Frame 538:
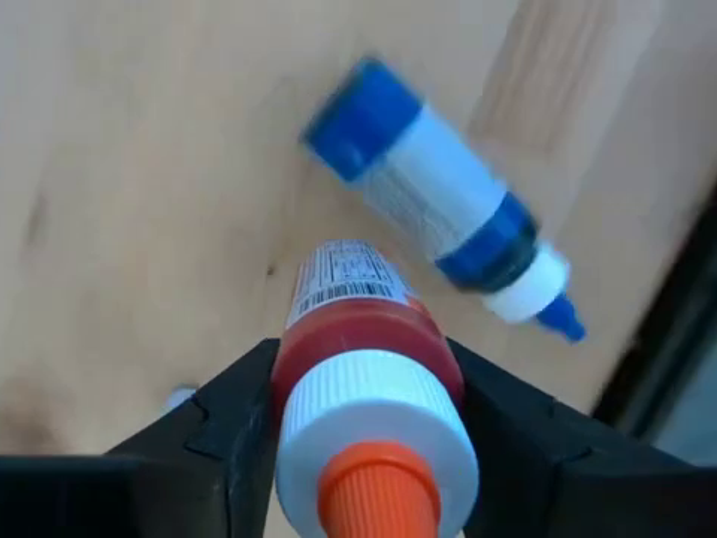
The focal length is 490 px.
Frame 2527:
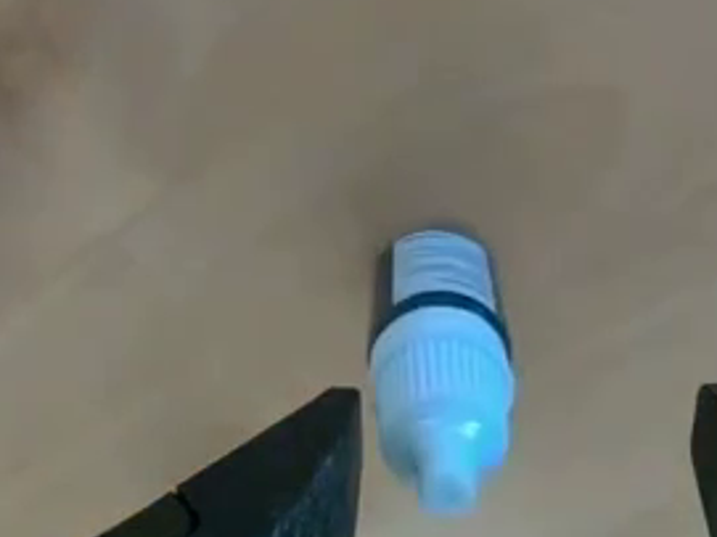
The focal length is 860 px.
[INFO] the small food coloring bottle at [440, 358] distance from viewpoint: 97 mm
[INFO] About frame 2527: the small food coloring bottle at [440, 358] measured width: 17 mm
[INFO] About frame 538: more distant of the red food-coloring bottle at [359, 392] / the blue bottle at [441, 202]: the blue bottle
